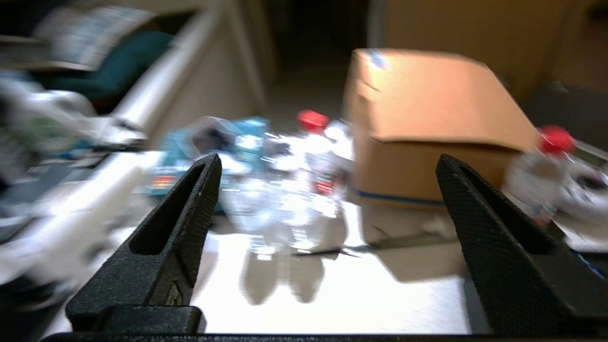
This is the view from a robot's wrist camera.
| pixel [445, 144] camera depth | 44 cm. |
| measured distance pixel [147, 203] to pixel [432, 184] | 51 cm. |
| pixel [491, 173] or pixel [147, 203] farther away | Pixel [147, 203]. |
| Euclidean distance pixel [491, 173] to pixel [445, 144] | 9 cm. |
